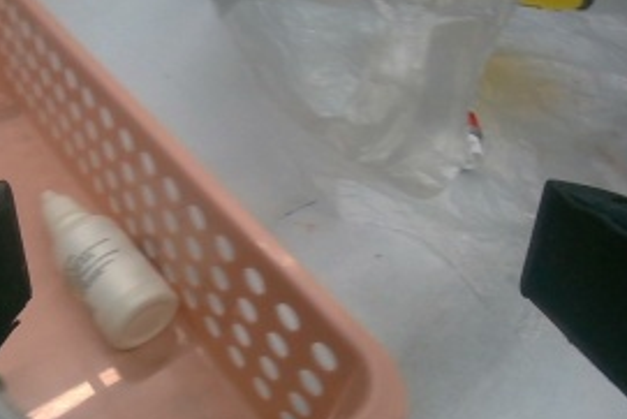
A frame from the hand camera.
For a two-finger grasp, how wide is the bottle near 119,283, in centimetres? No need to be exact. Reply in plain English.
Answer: The real width of the bottle near 119,283 is roughly 3 cm.
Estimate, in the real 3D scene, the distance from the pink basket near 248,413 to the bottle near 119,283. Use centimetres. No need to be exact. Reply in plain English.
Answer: The Euclidean distance from the pink basket near 248,413 to the bottle near 119,283 measures 7 cm.
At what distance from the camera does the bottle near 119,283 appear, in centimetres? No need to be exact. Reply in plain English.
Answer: Along the camera's viewing axis, the bottle near 119,283 is 19 cm out.
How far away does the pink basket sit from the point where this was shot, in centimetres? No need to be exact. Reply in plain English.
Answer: The distance between the camera and the pink basket comes out to 19 cm.
